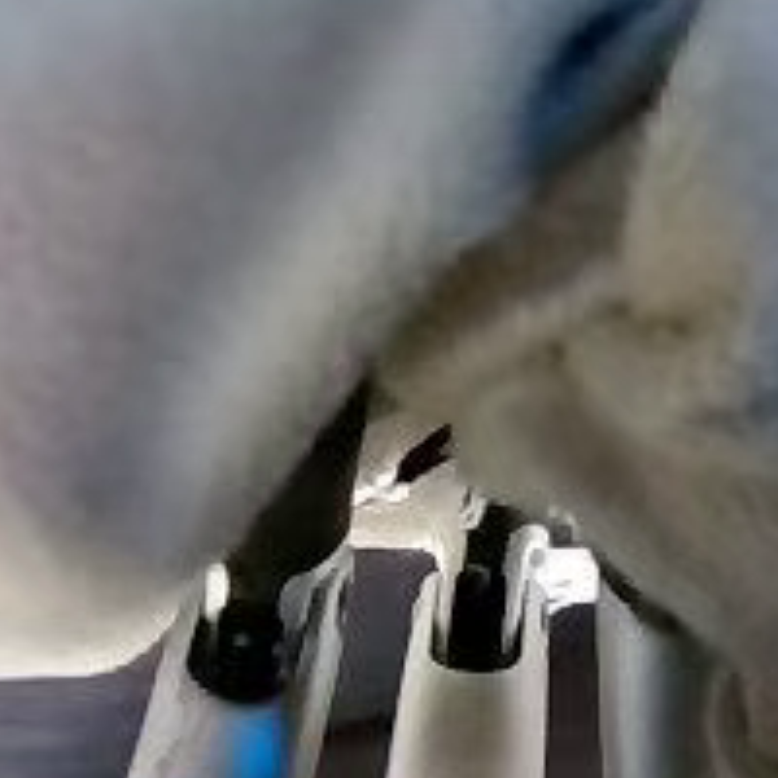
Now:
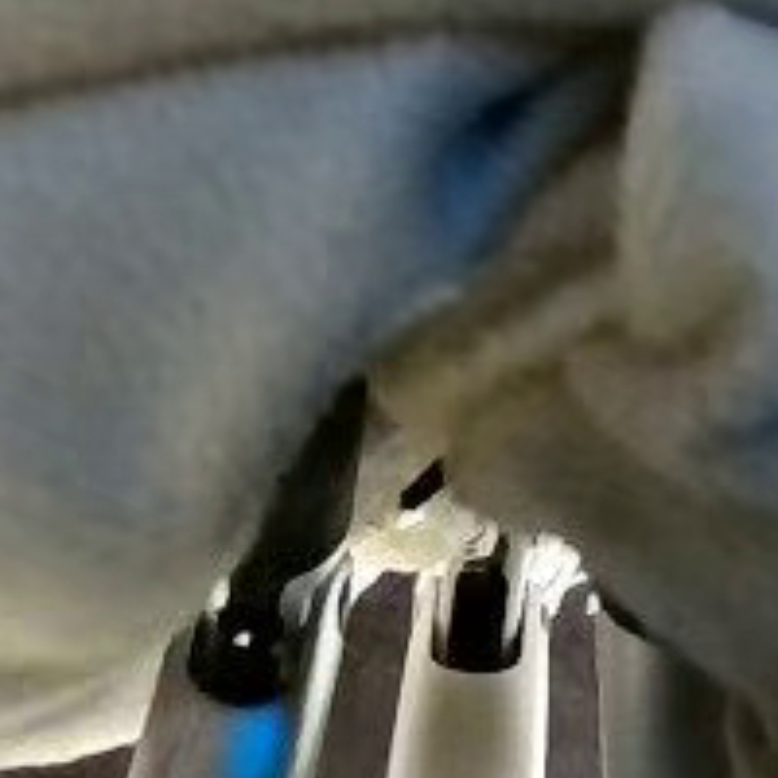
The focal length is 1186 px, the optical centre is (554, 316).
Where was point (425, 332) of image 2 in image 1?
moved
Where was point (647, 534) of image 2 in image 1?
on the gripper
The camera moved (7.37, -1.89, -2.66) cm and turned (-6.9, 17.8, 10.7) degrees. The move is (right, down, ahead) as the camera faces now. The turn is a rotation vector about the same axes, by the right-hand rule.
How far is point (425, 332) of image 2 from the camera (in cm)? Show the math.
In image 1: it moved, so can't triangulate
Depth ~ 7.3 cm
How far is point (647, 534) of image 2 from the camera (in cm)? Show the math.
In image 1: it moves with the camera, so can't triangulate
Depth ~ 6.7 cm
